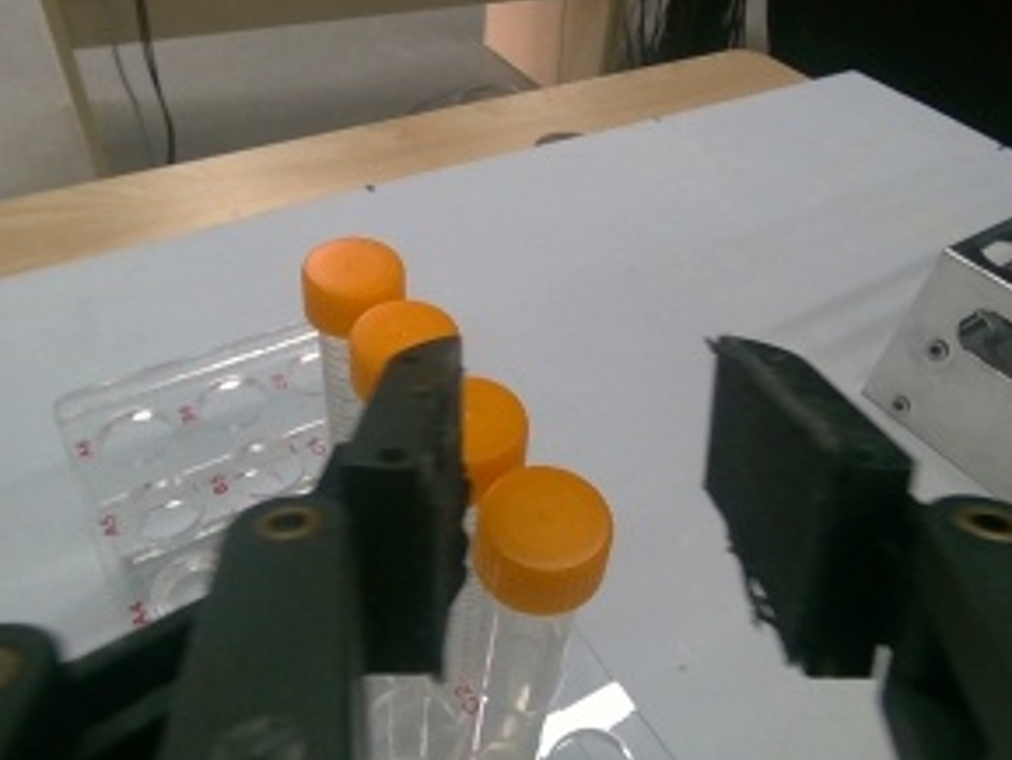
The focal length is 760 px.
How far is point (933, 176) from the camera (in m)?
0.461
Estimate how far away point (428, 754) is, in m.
0.134
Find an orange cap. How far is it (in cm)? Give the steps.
Position in the image: (544, 537)
Edge pixels: (523, 611), (558, 471)
Size in pixels = √((558 − 523)² + (611 − 471)²) = 144 px
Physical size ≈ 2.2 cm
Depth = focal length × physical size / size in pixels = 760 × 2.2 / 144 = 11.6 cm
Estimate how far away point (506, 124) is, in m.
0.508
